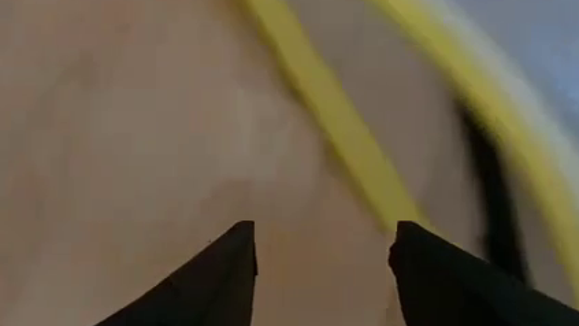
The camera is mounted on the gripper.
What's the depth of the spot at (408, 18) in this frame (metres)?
Roughly 0.183 m
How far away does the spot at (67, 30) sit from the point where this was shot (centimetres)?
Roughly 16.7 cm
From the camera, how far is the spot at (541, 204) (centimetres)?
Roughly 18.1 cm
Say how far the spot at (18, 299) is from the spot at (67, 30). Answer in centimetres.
Roughly 10.1 cm
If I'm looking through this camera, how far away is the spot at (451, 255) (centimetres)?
Roughly 8.4 cm
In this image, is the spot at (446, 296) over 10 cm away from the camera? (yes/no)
No
